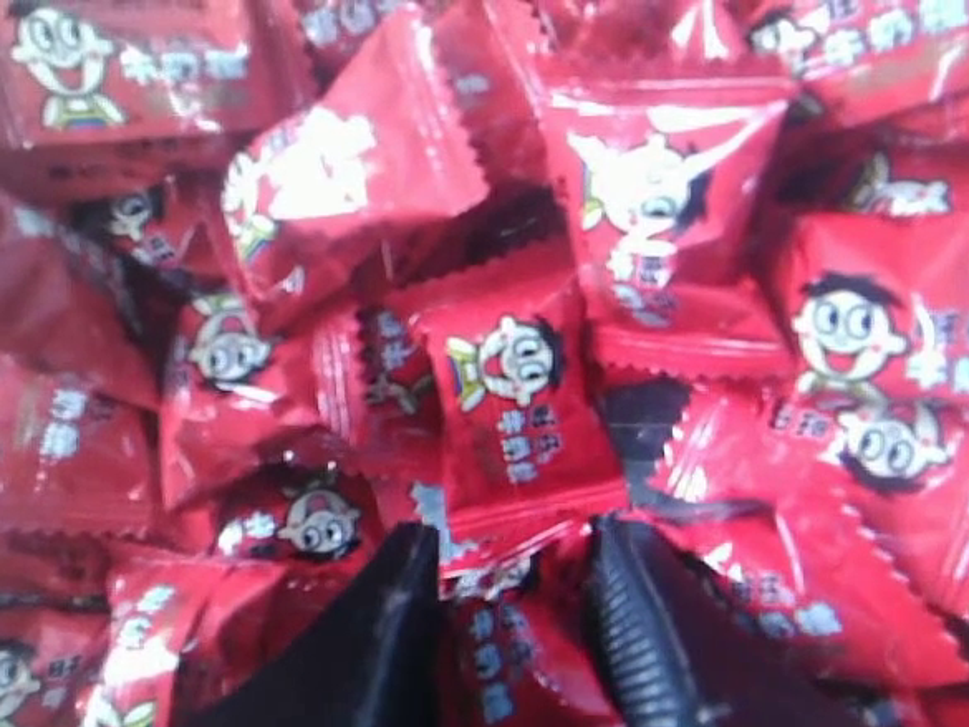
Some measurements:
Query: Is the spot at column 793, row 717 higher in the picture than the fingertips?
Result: No.
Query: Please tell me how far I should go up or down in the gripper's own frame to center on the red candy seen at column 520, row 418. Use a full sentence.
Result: From the hand camera's perspective, the red candy seen at column 520, row 418 is offset from the gripper centerline by 2.4 cm up.
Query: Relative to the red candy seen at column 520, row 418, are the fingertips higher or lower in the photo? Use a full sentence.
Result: The fingertips are lower in the photo.
